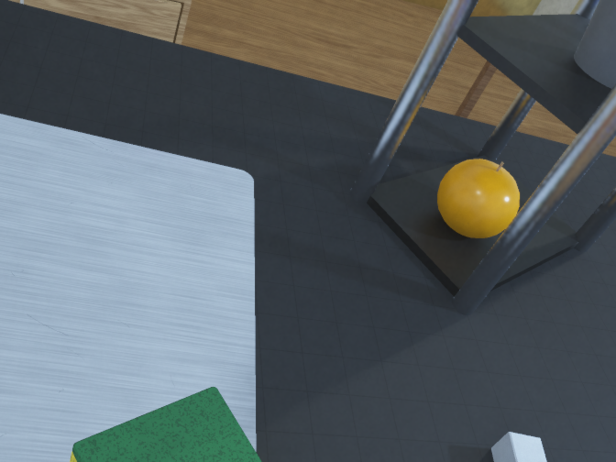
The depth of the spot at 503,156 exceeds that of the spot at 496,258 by 28.3 cm.
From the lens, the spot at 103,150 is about 56.8 cm away.
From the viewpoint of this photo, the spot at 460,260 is 61.5 cm away.
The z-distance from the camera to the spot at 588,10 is 65.2 cm.
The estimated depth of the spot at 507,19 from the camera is 56.6 cm.
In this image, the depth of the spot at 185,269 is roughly 50.4 cm.
